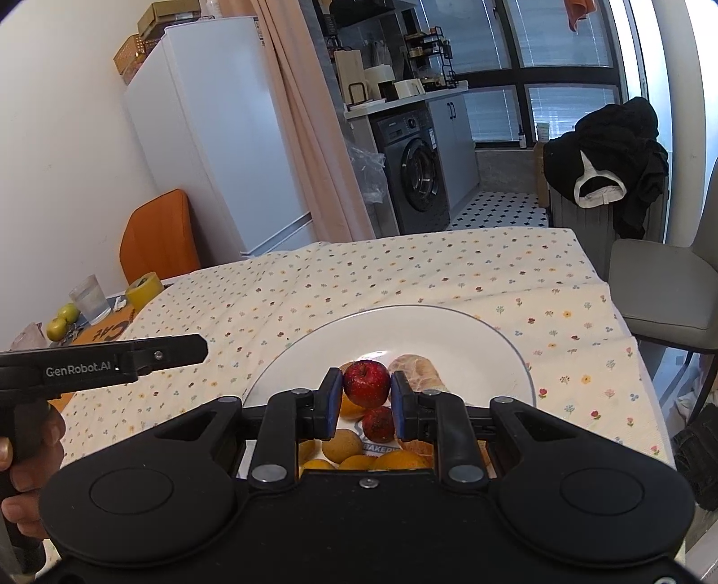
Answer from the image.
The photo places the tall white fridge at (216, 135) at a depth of 89.2cm.
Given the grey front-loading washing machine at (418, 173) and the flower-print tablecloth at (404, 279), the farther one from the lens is the grey front-loading washing machine.
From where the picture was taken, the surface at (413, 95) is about 167.9cm away.
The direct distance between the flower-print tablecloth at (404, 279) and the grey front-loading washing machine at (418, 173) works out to 156.6cm.
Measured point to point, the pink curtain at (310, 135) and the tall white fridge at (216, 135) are 36.7cm apart.
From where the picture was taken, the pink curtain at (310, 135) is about 112.8cm away.
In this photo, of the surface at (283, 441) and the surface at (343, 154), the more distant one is the surface at (343, 154).
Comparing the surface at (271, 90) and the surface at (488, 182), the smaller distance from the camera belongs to the surface at (271, 90).
